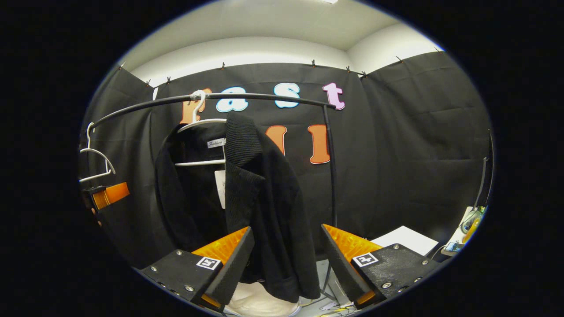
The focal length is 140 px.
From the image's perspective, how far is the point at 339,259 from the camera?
70mm

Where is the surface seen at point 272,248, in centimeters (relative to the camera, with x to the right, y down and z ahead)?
(-1.7, 18.5, 21.8)

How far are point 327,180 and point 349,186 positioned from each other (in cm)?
23.0

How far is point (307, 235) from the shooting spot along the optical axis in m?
0.221

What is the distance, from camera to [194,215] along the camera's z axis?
0.269 m

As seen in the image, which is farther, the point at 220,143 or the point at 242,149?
the point at 220,143

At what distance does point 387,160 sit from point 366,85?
94.3 centimetres

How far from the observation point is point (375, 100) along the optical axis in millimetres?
1065

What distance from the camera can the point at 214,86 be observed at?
0.891 meters

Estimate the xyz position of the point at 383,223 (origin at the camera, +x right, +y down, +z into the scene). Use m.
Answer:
(1.040, 0.726, 1.029)

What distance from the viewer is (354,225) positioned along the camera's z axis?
43.55 inches

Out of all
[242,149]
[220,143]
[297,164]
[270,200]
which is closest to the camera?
[242,149]

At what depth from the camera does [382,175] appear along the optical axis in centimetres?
108.4

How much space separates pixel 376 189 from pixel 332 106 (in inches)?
44.45

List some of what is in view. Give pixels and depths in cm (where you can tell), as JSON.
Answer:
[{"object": "empty white hanger", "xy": [95, 160]}, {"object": "white box", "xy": [407, 240]}, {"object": "black jacket", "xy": [260, 207], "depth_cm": 21.0}, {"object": "black rail", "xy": [247, 96], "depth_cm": 31.7}, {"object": "laundry hamper", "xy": [260, 301]}]

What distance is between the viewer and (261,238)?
0.205m

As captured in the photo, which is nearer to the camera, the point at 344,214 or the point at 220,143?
the point at 220,143

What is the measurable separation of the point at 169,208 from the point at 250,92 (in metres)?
1.011
